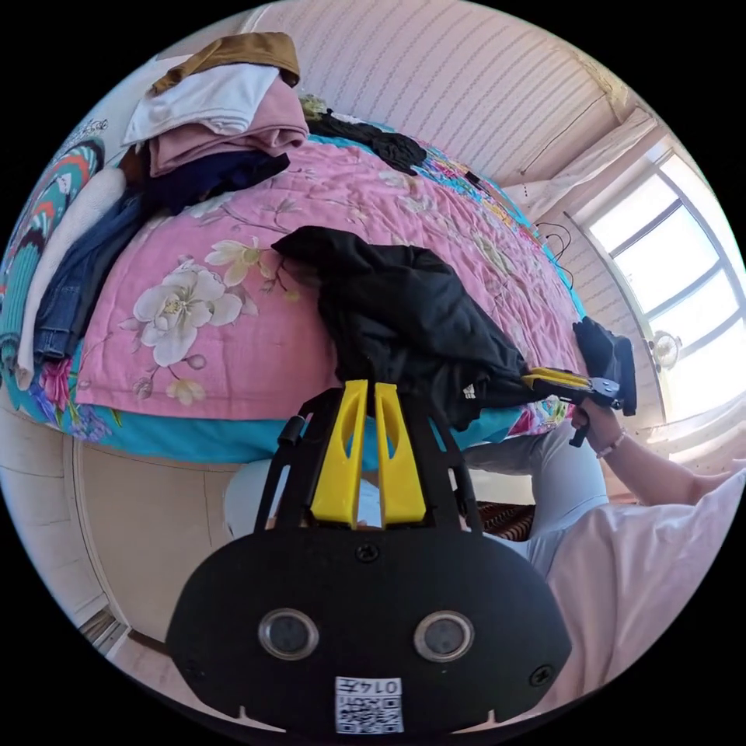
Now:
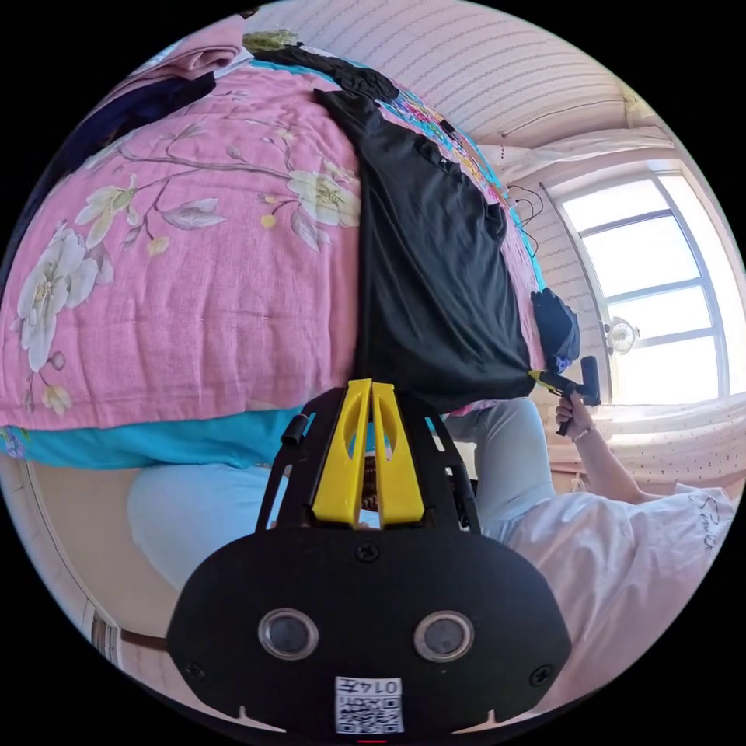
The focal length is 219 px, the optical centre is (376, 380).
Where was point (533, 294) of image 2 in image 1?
[574, 324]
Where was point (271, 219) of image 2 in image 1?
hidden
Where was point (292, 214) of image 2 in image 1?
hidden
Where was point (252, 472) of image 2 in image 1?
hidden
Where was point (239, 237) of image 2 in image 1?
hidden
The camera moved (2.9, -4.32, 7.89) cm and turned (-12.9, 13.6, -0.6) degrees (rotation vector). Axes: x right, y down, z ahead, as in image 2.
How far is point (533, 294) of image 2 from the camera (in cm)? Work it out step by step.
Same point in image 1: (574, 324)
Lens distortion: too large to triangulate
Depth by eye ≈ 77.2 cm
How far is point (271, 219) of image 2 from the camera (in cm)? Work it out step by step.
Same point in image 1: hidden, so can't triangulate
Depth by eye ≈ 17.3 cm
